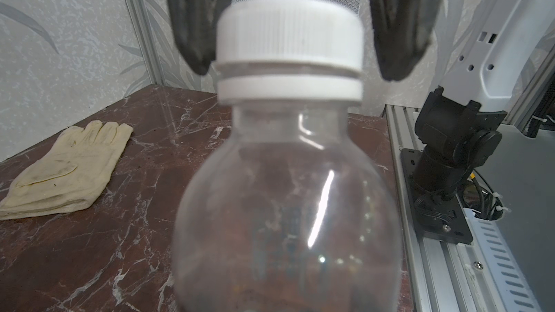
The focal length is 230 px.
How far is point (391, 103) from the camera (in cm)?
65.0
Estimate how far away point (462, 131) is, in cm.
28.5
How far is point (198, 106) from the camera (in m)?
0.624
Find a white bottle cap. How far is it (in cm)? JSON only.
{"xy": [271, 29], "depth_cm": 4.6}
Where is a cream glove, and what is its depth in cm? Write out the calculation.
Location: (61, 183)
Edges: (27, 217), (121, 124)
Apparent size = √((121 − 27)² + (217 − 124)²) = 132 px
True size ≈ 23.1 cm
Distance from the camera = focal length × true size / apparent size = 230 × 23.1 / 132 = 40.2 cm
